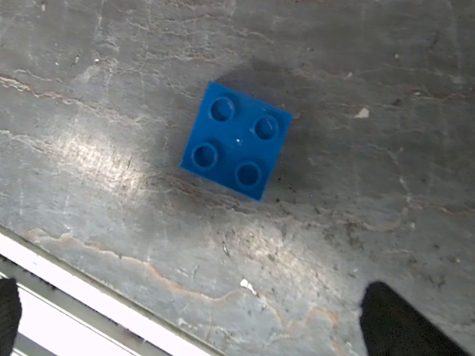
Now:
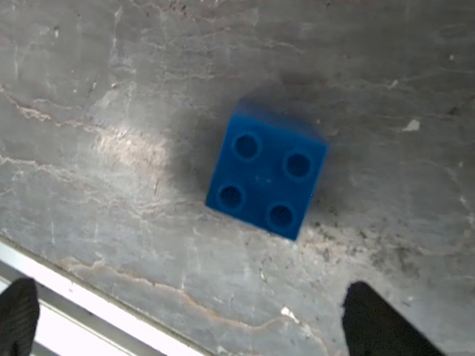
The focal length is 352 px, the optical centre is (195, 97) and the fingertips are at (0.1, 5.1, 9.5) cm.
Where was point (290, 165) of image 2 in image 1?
[259, 127]
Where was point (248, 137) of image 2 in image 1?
[223, 101]
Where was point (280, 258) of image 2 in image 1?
[242, 232]
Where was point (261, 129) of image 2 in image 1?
[234, 96]
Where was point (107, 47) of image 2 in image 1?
[92, 24]
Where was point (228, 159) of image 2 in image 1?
[203, 121]
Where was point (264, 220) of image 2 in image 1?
[232, 179]
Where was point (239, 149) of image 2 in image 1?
[214, 112]
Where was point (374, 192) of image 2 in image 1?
[329, 172]
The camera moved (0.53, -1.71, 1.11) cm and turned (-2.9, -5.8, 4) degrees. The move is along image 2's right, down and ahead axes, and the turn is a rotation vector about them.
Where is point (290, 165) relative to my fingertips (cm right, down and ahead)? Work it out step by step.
Same point in image 1: (259, 127)
Lens distortion: small
With the camera's turn undone = (259, 127) rotated by (2.9, 5.8, -4) degrees = (298, 104)
Disparity in y = 104 - 165 = -61 px
Pixels from centre = 104 - 97 = 7 px
Depth = (focal length * move down - pixels from centre * move ahead) / disparity = (352 * (-1.71) - 7 * 1.11) / (-61) = (-601.92 - 7.77) / (-61) = -609.69 / (-61) = 10.0 cm
Right of the camera = (x - centre x) * depth / focal length = (290 - 195) * 10.0 / 352 = 2.7 cm
Down from the camera = (y - centre y) * depth / focal length = (165 - 97) * 10.0 / 352 = 1.9 cm
From the fingertips = (right, down, depth) - fingertips = (2.7, 1.9, 10.0) - (0.1, 5.1, 9.5) = (2.6, -3.2, 0.5) cm
Is that point where the fingertips would close? no
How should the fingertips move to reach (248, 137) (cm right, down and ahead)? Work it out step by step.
Same point in image 1: (223, 101)
Lens distortion: small
With the camera's turn undone = (223, 101) rotated by (2.9, 5.8, -4) degrees = (259, 80)
Disparity in y = 80 - 137 = -57 px
Pixels from centre = 80 - 97 = -17 px
Depth = (focal length * move down - pixels from centre * move ahead) / disparity = (352 * (-1.71) - (-17) * 1.11) / (-57) = (-601.92 - (-18.87)) / (-57) = -583.05 / (-57) = 10.2 cm
Right of the camera = (x - centre x) * depth / focal length = (248 - 195) * 10.2 / 352 = 1.5 cm
Down from the camera = (y - centre y) * depth / focal length = (137 - 97) * 10.2 / 352 = 1.2 cm
From the fingertips = (right, down, depth) - fingertips = (1.5, 1.2, 10.2) - (0.1, 5.1, 9.5) = (1.4, -3.9, 0.7) cm
Is that point where the fingertips would close? no
